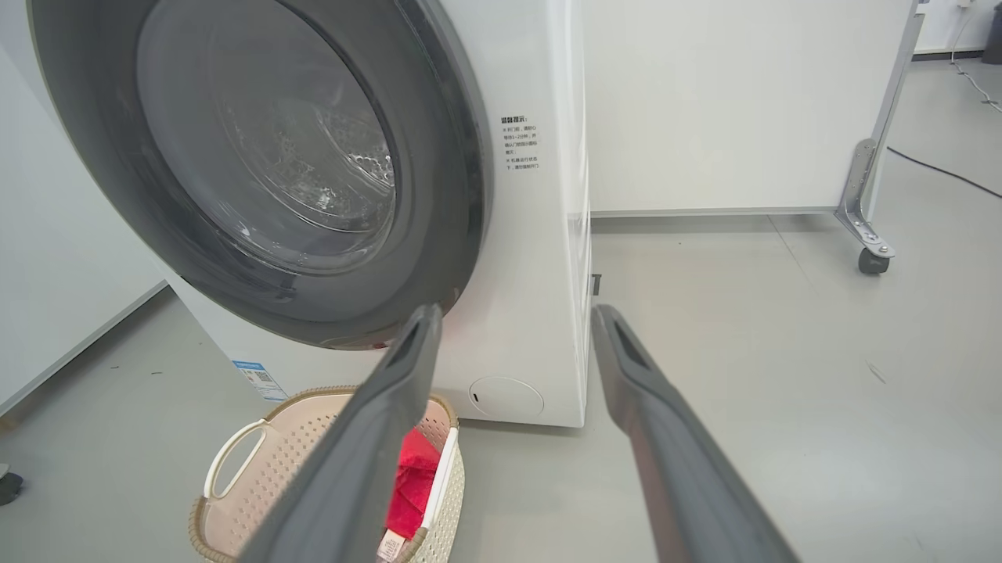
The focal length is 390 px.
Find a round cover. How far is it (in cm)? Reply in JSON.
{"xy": [506, 397], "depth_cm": 55.2}
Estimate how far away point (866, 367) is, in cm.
59.6
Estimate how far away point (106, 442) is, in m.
0.731
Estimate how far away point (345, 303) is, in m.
0.444
